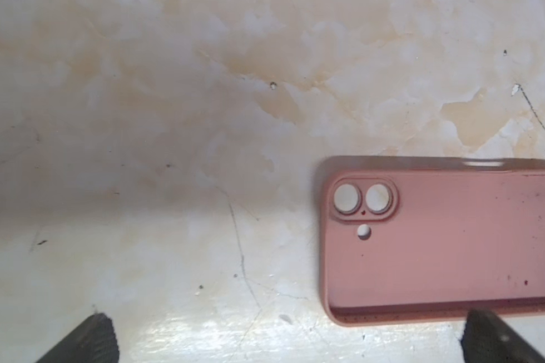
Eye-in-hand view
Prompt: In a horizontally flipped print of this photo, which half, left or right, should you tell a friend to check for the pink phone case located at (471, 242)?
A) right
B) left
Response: B

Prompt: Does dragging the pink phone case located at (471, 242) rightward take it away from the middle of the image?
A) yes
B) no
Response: A

